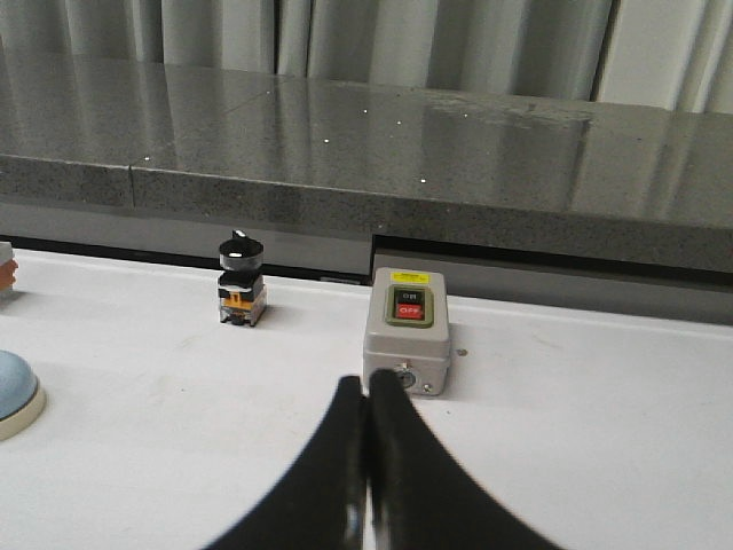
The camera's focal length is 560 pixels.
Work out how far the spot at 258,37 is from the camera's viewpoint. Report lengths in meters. roughly 1.019 meters
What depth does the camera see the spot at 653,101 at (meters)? roughly 1.009 meters
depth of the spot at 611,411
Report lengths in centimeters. roughly 39.7 centimeters
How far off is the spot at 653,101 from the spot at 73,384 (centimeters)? roughly 101.3 centimeters
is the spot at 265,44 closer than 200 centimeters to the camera yep
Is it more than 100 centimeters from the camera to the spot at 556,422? nope
